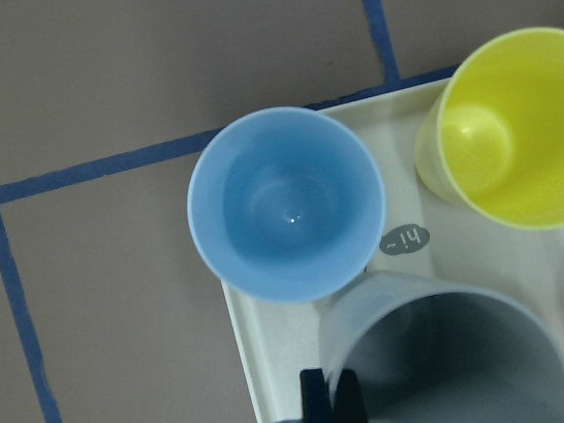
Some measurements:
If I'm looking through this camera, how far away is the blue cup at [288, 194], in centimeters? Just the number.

26.4

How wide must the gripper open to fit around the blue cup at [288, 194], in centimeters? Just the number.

7.8

